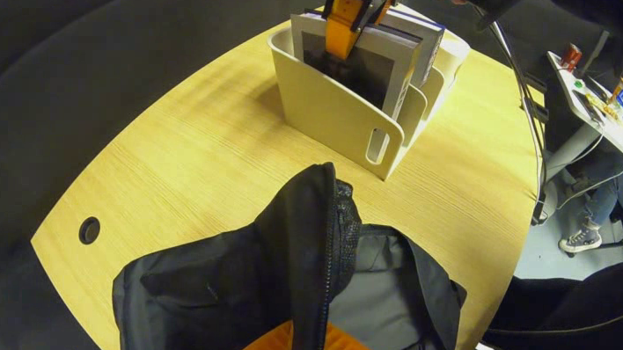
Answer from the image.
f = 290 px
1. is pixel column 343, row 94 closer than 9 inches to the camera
no
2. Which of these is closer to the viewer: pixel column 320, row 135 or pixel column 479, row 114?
pixel column 320, row 135
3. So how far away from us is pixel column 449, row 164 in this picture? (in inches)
17.3 inches
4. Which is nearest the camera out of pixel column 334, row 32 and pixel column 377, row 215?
pixel column 334, row 32
